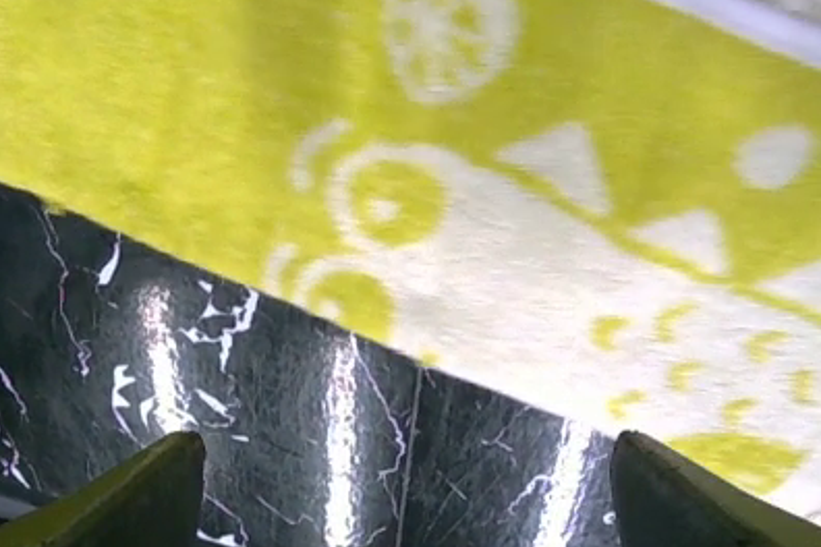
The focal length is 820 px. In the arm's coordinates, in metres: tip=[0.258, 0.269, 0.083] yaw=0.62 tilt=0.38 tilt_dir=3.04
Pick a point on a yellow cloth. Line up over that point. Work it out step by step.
Yellow cloth: at (440, 131)
Going straight down, the gripper lands at: (487, 262)
Offset right in the image ≈ -0.013 m
Offset up in the image ≈ 0.034 m
Image right, in the arm's axes = (cos(yaw), sin(yaw)) = (cos(0.62), sin(0.62)) = (0.814, 0.581)
Image up, in the arm's axes = (-sin(yaw), cos(yaw)) = (-0.581, 0.814)
Move = offset right × image right + offset up × image up = -0.013 × (0.814, 0.581) + 0.034 × (-0.581, 0.814) = (-0.030, 0.020) m
Goal = tip + move = (0.258, 0.269) + (-0.030, 0.020) = (0.228, 0.289) m
Distance to move = √((-0.030)² + 0.020²) = 0.036 m
Lined up before moving (within 0.02 m)? 0.036 ≥ 0.02, so no
